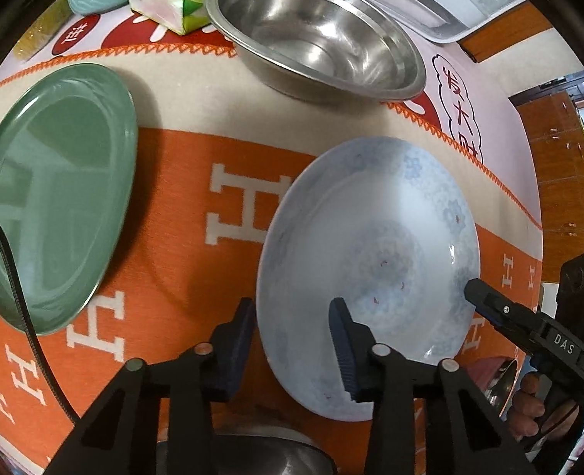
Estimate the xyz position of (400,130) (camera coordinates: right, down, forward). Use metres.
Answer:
(0.091, -0.090, 0.169)

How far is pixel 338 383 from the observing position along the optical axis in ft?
0.408

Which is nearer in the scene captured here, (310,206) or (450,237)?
(310,206)

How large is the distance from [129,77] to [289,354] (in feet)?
0.672

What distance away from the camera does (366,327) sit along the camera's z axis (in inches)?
3.52

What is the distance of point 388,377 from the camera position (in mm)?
60

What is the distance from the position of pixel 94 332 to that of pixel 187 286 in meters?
0.073

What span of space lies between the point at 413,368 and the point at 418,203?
124 mm

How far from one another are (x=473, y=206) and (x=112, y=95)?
1.056 ft

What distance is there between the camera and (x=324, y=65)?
15.2cm

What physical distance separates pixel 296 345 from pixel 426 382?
72 millimetres

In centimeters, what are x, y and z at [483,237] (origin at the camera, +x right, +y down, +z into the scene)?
(21.6, -0.3, 20.4)

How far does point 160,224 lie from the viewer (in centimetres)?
11.5

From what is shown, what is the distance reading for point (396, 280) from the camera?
0.496 feet

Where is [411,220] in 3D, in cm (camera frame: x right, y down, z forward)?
(8.6, -1.3, 15.5)

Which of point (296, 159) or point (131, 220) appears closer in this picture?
point (131, 220)

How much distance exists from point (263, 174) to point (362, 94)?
0.233 feet

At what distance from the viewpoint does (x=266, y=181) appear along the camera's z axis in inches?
5.26

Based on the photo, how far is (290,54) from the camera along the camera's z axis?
14.3 centimetres

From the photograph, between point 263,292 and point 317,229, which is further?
point 317,229

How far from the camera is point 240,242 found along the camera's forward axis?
128 millimetres

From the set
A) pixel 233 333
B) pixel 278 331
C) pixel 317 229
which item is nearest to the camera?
pixel 233 333

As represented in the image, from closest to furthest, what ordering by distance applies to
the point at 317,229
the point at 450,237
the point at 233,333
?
1. the point at 233,333
2. the point at 317,229
3. the point at 450,237
